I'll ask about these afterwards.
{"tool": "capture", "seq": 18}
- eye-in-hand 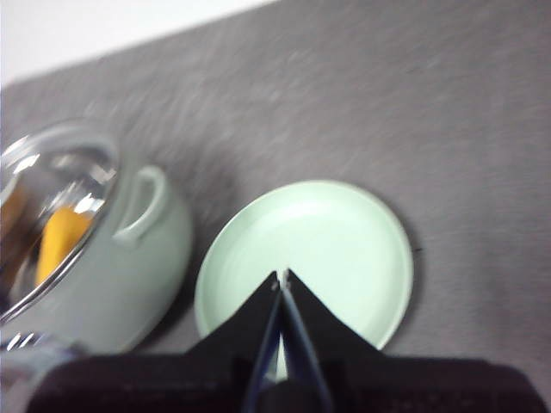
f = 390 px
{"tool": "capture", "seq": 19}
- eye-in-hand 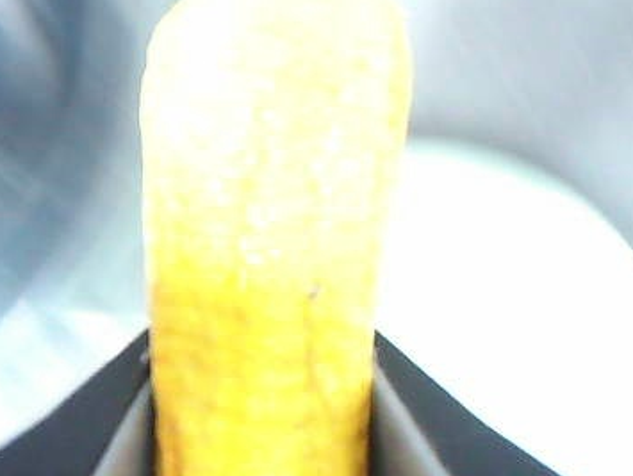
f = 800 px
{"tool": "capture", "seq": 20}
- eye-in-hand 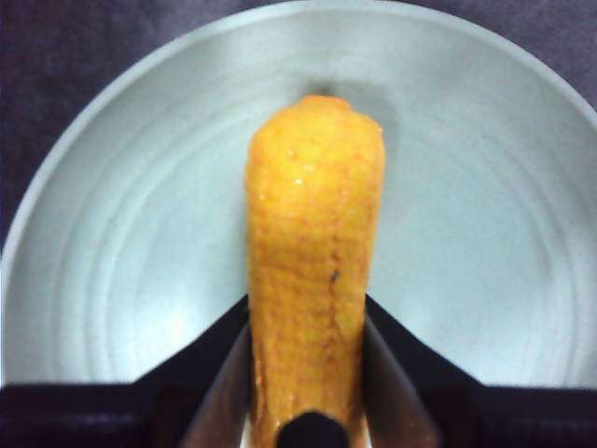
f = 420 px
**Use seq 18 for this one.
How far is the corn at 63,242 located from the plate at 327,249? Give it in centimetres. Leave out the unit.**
26.8

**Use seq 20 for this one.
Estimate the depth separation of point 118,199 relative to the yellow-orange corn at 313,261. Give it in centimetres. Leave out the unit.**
3.5

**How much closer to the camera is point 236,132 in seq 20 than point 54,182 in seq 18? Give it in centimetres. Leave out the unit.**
32.8

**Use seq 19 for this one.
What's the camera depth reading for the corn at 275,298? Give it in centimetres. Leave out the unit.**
10.0

